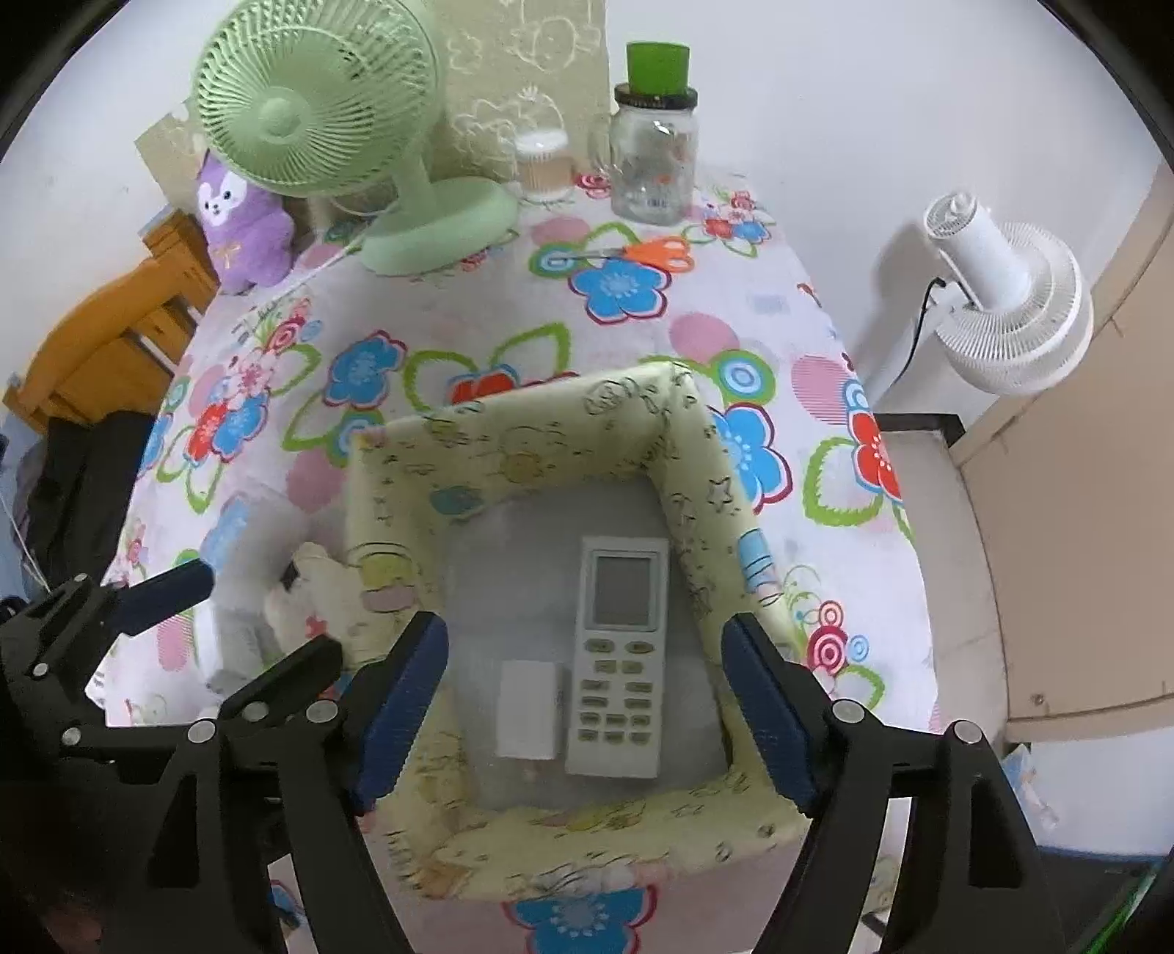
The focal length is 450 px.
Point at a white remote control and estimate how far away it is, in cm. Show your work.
Position in the image: (621, 654)
Edge pixels: (574, 655), (665, 660)
Size in pixels = sqrt((665 - 574)^2 + (660 - 655)^2) = 91 px
Real size: about 4.4 cm
Distance from the camera = focal length * real size / size in pixels = 450 * 4.4 / 91 = 21.8 cm
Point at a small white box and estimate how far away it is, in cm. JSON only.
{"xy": [527, 709], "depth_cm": 18.4}
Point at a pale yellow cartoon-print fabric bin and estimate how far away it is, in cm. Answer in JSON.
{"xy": [529, 456], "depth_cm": 21.5}
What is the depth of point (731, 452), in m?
0.277
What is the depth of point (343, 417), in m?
0.310
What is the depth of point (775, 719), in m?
0.078
